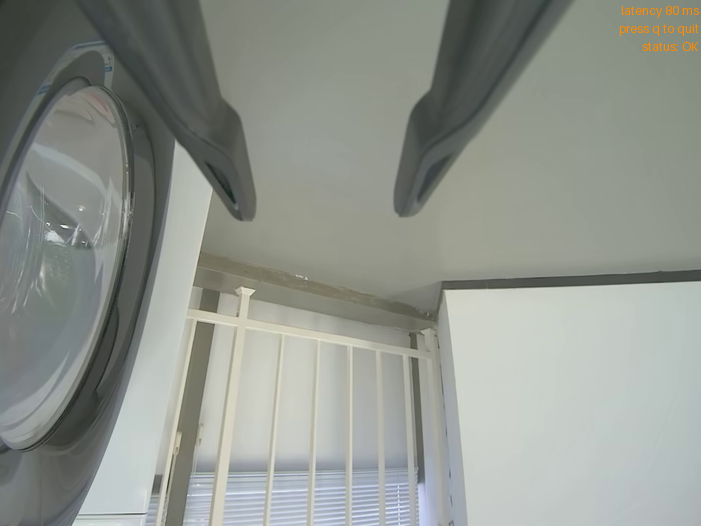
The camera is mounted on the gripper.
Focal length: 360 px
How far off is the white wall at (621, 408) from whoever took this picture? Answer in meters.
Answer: approximately 1.358 m
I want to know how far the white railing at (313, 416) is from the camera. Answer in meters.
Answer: approximately 1.375 m
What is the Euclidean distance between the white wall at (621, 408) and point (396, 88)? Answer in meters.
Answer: approximately 1.408 m
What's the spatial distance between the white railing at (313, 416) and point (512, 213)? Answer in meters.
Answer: approximately 0.993 m
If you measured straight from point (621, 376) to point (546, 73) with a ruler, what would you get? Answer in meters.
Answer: approximately 1.251 m
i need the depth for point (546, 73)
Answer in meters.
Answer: approximately 0.661 m
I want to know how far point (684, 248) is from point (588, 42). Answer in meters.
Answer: approximately 1.038 m
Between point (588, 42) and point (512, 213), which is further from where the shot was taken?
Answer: point (512, 213)
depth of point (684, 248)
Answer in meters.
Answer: approximately 1.273 m
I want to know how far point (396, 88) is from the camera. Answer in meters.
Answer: approximately 0.686 m
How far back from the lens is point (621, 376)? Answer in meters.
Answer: approximately 1.402 m
